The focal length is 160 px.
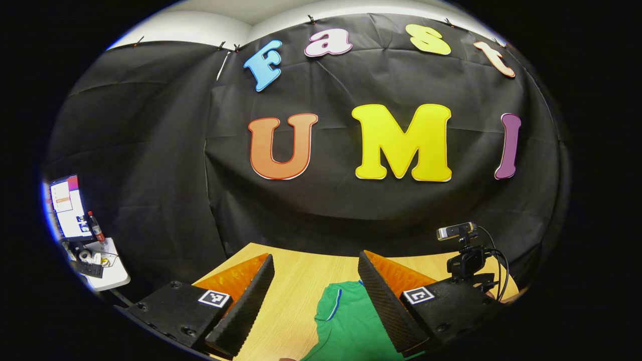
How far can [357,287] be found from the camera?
0.354m

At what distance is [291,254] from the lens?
53.8cm

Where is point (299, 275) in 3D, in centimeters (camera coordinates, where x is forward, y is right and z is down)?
(42.4, -6.6, 33.4)

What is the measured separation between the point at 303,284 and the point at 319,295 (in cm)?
6.9

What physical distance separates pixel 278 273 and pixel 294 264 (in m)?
0.069

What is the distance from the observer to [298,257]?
521 millimetres

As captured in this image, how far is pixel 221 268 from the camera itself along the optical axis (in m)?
0.400

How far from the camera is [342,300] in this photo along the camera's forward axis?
30.5 cm

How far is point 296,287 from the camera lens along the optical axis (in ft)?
1.206

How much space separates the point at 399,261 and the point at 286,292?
1.237 ft

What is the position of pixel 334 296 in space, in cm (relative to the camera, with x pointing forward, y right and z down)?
(32.8, 3.8, 34.9)

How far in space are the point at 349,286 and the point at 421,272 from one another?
24.6cm

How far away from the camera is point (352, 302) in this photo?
292 mm

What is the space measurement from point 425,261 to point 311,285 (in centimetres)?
41.1

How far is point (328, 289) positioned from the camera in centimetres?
36.1

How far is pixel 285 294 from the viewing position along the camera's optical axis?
13.03 inches

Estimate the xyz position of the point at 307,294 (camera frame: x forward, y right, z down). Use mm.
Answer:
(339, -34, 350)
